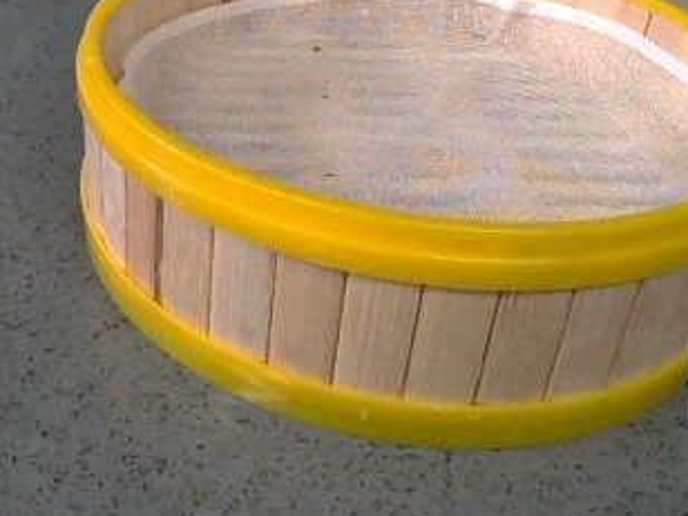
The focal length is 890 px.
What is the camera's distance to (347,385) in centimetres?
23.0

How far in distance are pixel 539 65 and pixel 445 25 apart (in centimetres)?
4.3

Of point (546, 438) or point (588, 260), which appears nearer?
point (588, 260)

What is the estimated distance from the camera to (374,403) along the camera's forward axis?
0.757 ft

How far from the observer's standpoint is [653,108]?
336 millimetres

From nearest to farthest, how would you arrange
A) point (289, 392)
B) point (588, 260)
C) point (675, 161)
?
point (588, 260) → point (289, 392) → point (675, 161)

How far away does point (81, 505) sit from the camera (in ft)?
0.69

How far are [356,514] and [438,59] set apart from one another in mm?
207

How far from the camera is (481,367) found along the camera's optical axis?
225mm

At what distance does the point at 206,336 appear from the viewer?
0.785 feet

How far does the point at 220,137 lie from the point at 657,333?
0.14 metres

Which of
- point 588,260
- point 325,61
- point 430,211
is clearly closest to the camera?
point 588,260

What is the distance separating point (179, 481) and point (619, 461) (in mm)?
114

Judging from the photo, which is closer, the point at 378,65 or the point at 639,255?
the point at 639,255

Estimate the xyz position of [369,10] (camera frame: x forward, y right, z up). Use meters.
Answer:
(0.378, 0.011, 0.106)

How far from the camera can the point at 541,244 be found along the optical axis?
20.6cm

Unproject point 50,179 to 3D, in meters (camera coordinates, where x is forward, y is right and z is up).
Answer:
(0.316, -0.108, 0.028)

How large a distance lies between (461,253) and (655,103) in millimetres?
168

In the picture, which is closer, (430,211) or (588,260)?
(588,260)

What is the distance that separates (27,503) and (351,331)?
87 millimetres

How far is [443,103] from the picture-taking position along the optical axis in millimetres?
337

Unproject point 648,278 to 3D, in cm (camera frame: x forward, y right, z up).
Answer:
(22.2, 7.1, -0.4)

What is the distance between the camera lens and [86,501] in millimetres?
211
